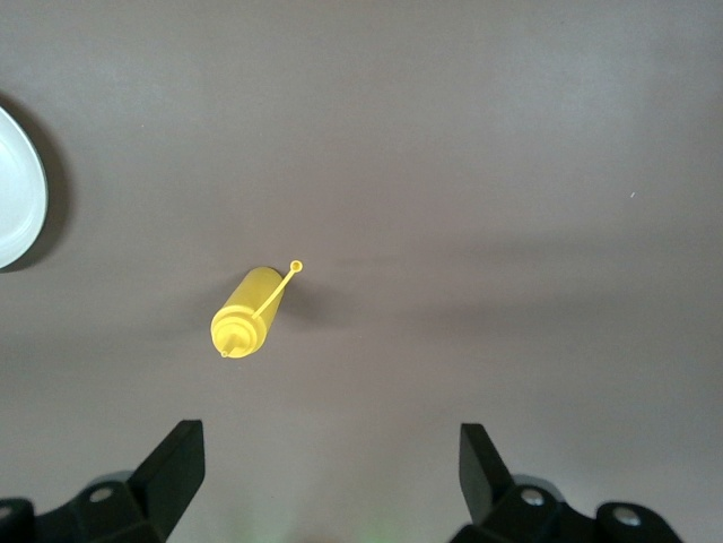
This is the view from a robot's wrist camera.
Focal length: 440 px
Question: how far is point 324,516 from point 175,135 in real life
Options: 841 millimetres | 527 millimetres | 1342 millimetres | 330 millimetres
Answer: 527 millimetres

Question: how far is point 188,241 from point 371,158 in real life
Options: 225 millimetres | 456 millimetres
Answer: 225 millimetres

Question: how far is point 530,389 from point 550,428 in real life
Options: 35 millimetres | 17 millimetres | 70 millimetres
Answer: 70 millimetres

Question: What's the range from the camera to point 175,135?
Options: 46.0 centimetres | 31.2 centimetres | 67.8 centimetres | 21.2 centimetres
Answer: 46.0 centimetres

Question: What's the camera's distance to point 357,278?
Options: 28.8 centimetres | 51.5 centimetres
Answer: 51.5 centimetres

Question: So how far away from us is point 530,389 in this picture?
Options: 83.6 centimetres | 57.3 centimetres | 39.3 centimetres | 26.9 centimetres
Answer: 57.3 centimetres

